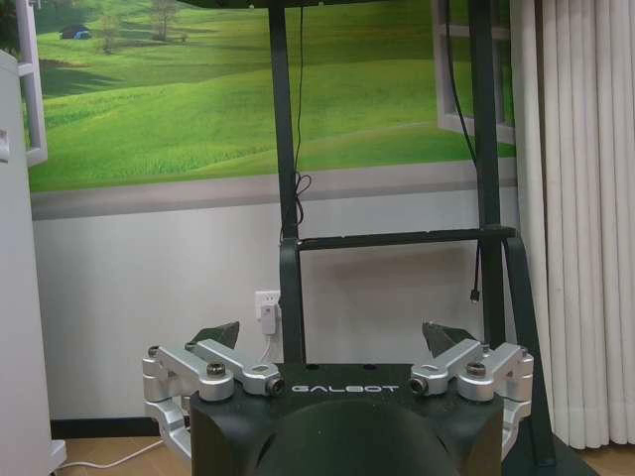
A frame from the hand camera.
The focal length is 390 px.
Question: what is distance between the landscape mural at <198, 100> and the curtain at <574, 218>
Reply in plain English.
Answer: Somewhere around 1.053 m.

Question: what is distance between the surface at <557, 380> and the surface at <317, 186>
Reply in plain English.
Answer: Somewhere around 0.800 m.

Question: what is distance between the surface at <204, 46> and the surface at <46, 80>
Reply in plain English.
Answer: Somewhere around 0.491 m.

